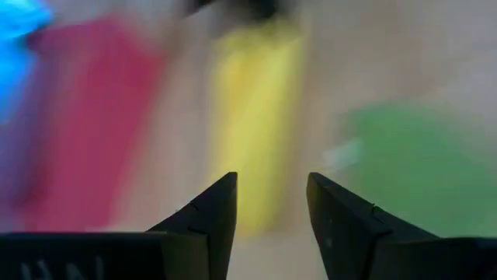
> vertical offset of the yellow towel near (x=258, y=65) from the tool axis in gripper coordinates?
up by 4.1 cm
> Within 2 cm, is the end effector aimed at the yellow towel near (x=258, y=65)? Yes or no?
no
